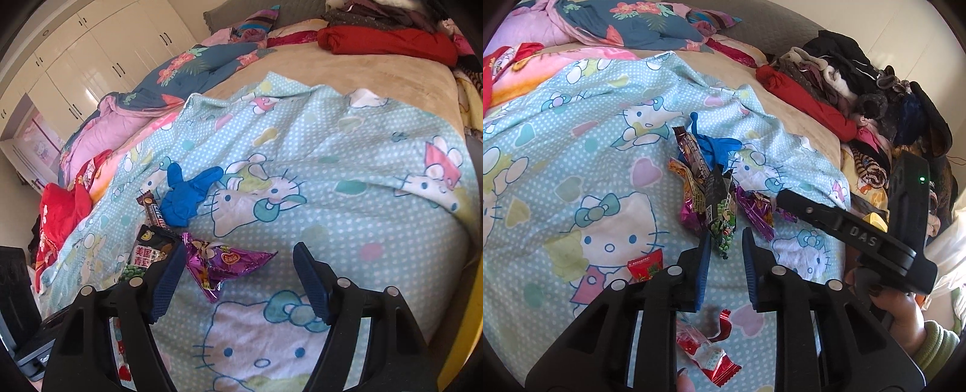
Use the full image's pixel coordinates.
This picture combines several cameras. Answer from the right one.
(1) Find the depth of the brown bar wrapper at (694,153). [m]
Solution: Roughly 0.167 metres
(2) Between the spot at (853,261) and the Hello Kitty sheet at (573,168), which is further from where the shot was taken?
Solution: The spot at (853,261)
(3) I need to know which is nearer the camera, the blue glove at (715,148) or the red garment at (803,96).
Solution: The blue glove
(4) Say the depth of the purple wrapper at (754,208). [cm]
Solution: Roughly 18.4 centimetres
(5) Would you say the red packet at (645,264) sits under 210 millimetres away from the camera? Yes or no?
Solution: Yes
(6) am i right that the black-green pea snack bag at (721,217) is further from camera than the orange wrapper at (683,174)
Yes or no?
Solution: No
